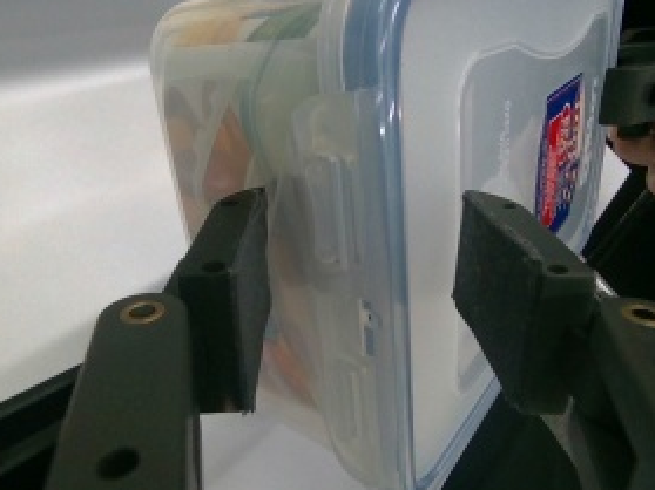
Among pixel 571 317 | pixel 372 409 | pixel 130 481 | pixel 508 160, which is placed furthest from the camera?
pixel 508 160

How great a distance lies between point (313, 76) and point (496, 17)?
0.070 m

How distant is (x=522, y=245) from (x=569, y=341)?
0.018 m

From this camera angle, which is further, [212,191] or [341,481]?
[341,481]

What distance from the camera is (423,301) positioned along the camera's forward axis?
13.5 centimetres

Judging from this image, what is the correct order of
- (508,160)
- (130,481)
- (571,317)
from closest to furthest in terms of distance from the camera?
(130,481) < (571,317) < (508,160)

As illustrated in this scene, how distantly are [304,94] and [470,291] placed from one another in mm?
55

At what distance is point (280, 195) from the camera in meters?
0.125

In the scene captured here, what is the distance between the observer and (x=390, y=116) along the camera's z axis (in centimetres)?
9.6

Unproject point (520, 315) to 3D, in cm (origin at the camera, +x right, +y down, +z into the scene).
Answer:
(3.3, 1.2, 8.6)

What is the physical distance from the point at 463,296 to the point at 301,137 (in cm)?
5.0

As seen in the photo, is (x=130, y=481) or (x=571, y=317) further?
(x=571, y=317)

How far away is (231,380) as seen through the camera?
88 mm

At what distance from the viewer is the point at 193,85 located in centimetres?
14.1

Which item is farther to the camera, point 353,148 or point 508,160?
point 508,160

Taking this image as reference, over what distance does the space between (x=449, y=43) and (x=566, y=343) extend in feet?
0.238

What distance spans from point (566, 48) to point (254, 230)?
0.157 meters

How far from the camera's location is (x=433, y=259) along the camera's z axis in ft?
0.440

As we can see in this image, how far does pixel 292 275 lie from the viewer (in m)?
0.134

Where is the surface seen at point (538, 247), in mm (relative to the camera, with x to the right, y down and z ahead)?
(37, 0, 88)

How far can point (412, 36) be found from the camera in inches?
3.93

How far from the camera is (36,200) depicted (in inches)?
7.19

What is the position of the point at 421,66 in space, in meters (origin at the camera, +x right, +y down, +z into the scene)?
(0.020, -0.037, 0.106)
